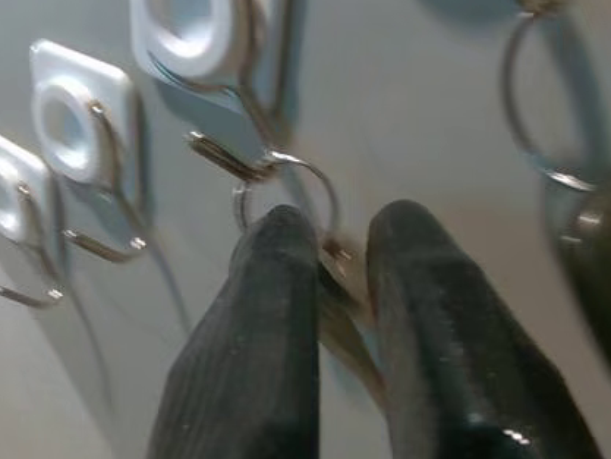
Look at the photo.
Query: what is distance of the point at (410, 264) to the camera
Round it. Write numbers in words.
Result: eight centimetres
Query: So how far away from us is the point at (305, 188) in this picture? Round it. Write numbers in words.
Result: thirteen centimetres
Query: If I'm looking through this camera, how far away is the point at (292, 122)? Round it. Write numbers in words.
Result: twelve centimetres
Query: The point at (10, 214) vs the point at (81, 393), which is nearer the lens?
Result: the point at (10, 214)
Query: Between the point at (8, 176) and the point at (528, 25), what's closest to the camera?
Result: the point at (528, 25)
Query: Please estimate how far the point at (8, 176) lies from the point at (292, 122). Round it. Write numbers in words.
Result: twelve centimetres
Query: How far are the point at (81, 393) and the point at (528, 25) from each other? Round it. Write numbers in words.
Result: twenty-three centimetres
